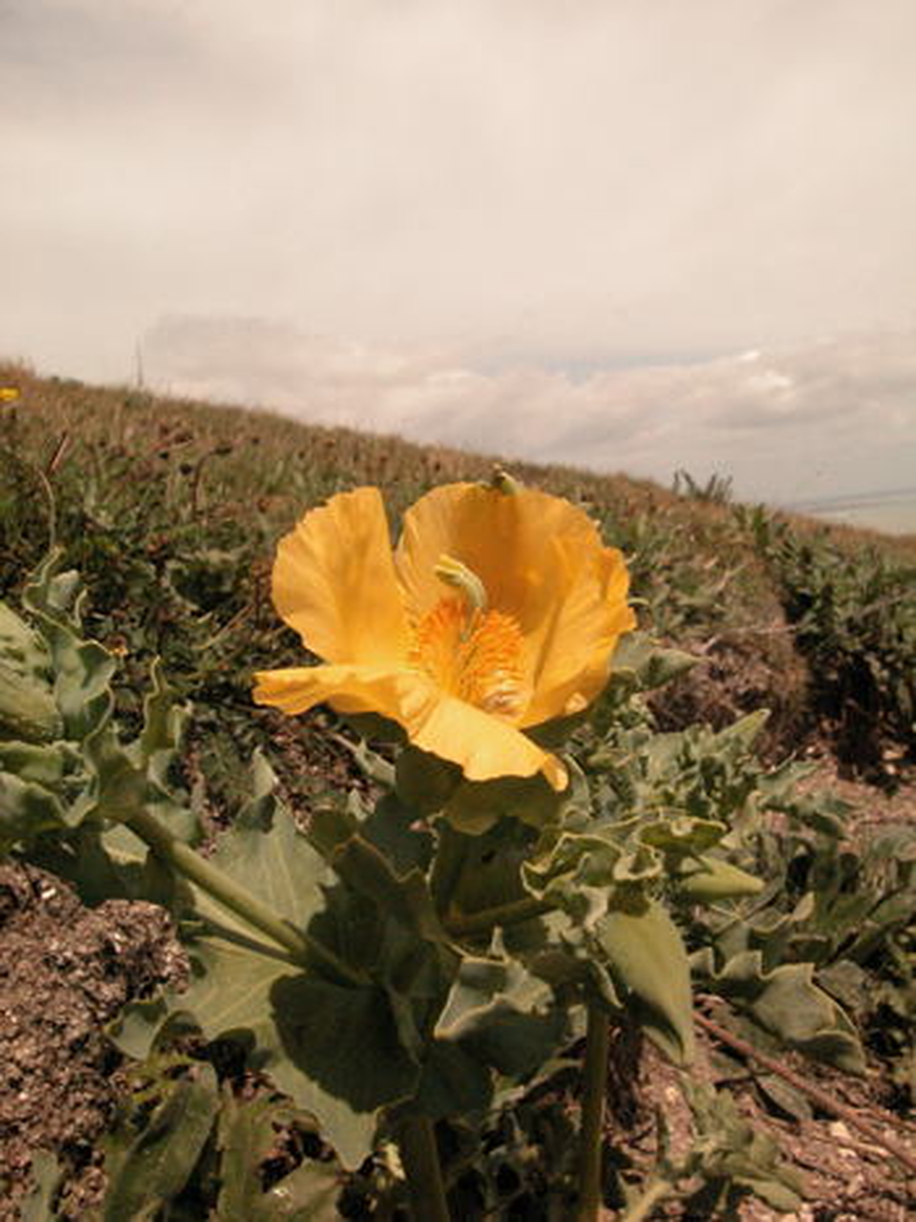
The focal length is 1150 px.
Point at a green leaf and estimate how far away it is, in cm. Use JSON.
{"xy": [299, 1003], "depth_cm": 22.7}
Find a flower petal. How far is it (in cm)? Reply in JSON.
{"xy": [414, 718], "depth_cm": 19.9}
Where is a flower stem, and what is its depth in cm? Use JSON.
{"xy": [242, 901], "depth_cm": 21.3}
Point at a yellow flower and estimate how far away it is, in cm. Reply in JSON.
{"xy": [454, 621], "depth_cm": 23.5}
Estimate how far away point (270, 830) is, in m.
0.24
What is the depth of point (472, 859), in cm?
23.5
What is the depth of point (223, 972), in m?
0.22
